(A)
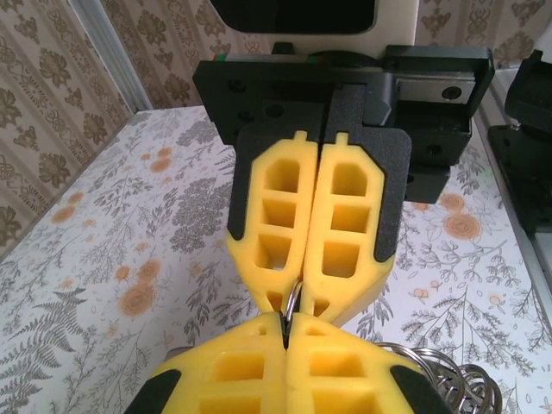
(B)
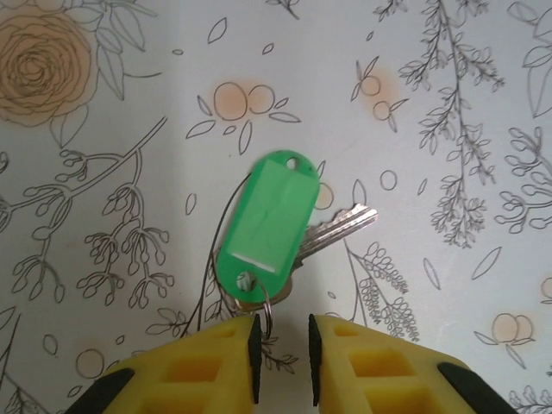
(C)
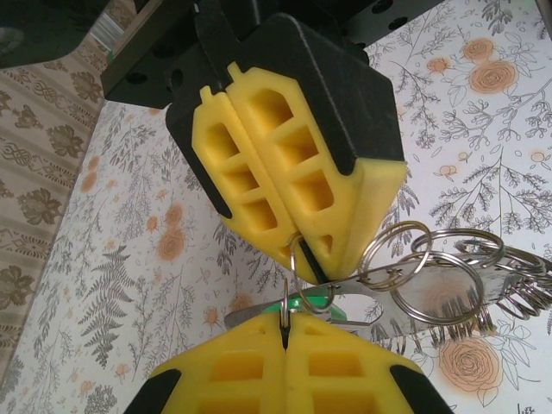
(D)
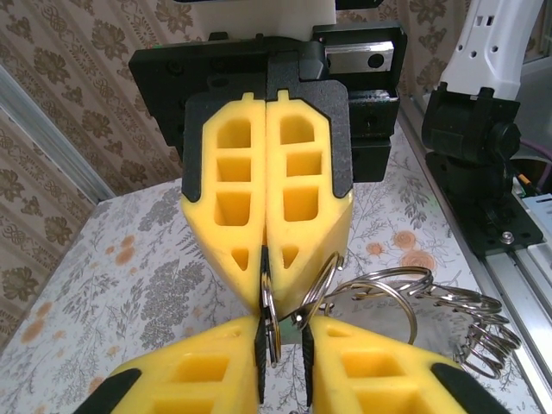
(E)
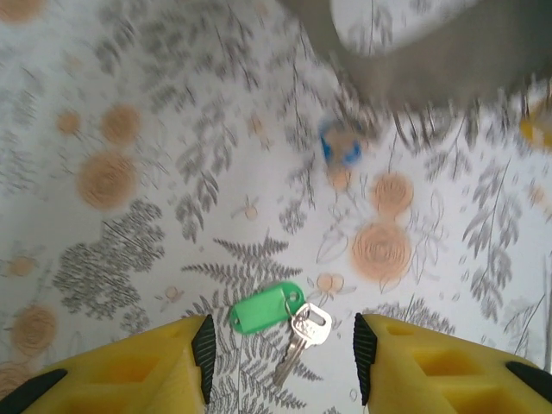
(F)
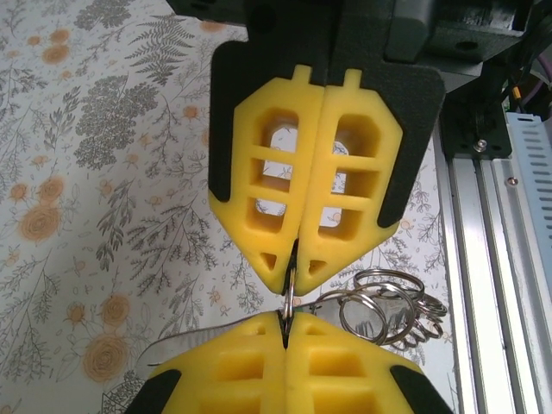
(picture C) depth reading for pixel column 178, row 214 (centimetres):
44.7
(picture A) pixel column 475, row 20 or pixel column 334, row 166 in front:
pixel column 334, row 166
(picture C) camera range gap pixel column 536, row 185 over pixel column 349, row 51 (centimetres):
16.1
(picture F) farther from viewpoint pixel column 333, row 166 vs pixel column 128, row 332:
pixel column 128, row 332
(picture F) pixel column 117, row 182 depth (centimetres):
38.7
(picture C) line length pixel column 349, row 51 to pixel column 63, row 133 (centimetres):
70.3
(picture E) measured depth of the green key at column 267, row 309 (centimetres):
21.3
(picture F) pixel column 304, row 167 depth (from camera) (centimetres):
8.3
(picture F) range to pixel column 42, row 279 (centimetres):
33.9
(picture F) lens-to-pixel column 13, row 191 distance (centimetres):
39.0
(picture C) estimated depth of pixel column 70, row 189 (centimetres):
63.7
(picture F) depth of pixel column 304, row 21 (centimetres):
7.2
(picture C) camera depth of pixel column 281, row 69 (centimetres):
7.9
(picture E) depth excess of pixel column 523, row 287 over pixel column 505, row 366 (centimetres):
15.6
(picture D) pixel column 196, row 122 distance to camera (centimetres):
10.7
